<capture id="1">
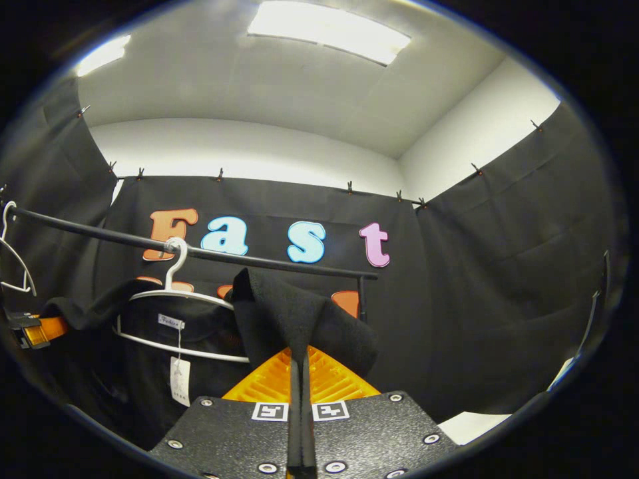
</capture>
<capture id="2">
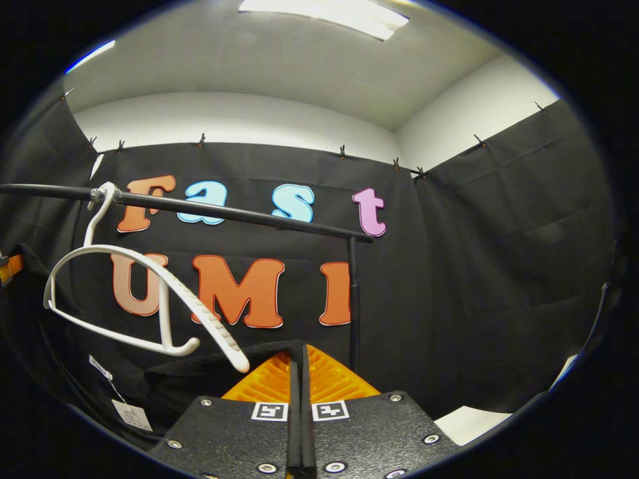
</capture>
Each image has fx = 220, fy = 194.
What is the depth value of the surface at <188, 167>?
about 88.4 centimetres
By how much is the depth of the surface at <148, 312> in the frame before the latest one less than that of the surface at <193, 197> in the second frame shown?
61.2 centimetres
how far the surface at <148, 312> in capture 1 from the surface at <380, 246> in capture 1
about 115.5 centimetres
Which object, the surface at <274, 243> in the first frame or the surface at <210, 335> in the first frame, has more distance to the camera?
the surface at <274, 243> in the first frame
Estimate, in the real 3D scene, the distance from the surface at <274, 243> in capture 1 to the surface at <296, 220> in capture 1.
about 19.8 centimetres
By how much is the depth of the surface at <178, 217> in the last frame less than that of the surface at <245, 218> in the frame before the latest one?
28.2 centimetres
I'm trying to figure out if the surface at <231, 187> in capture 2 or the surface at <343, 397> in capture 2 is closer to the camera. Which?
the surface at <343, 397> in capture 2
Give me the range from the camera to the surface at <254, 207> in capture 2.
about 91.7 centimetres
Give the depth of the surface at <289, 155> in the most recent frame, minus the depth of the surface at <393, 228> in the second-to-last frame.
-21.3 centimetres
